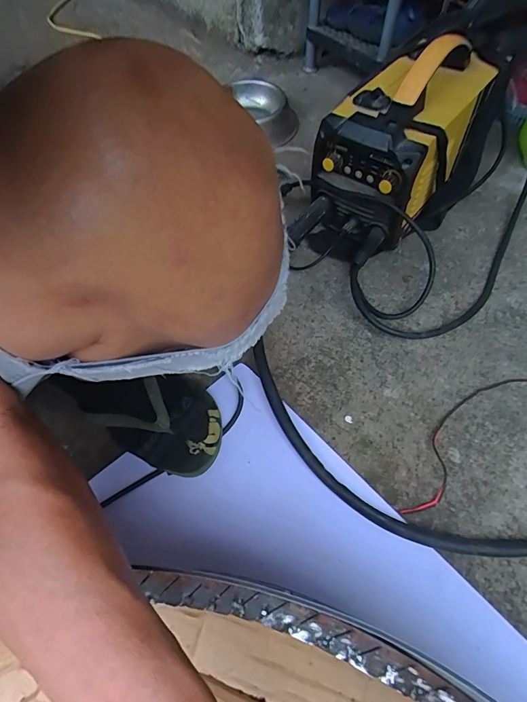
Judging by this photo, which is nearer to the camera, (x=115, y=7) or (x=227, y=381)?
(x=227, y=381)

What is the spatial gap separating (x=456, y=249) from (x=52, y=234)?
25.75 inches

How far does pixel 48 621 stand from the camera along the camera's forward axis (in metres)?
0.196

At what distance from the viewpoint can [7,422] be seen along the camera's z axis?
223 millimetres

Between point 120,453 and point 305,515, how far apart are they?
0.219m

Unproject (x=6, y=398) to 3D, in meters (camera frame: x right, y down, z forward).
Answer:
(-0.148, 0.028, 0.224)

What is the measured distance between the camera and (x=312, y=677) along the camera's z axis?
34.2 cm

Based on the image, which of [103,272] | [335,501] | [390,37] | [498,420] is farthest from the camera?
[390,37]

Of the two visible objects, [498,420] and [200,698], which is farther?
[498,420]

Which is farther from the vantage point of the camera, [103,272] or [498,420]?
[498,420]

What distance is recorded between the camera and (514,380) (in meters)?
0.505

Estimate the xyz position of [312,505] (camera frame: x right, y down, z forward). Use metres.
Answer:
(0.054, 0.170, 0.430)

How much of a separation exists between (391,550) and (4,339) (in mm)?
399

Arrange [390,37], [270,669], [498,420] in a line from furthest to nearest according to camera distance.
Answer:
[390,37]
[498,420]
[270,669]

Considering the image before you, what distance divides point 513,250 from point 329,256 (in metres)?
0.295

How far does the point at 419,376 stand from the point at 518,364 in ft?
0.443

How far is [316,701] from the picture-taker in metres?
0.337

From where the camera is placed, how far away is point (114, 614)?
0.200 meters

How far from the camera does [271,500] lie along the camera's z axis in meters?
0.441

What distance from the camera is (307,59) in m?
0.897

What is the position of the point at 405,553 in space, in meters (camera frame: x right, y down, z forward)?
(0.147, 0.209, 0.401)

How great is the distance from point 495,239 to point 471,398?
0.961ft

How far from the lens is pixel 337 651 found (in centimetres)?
30.0
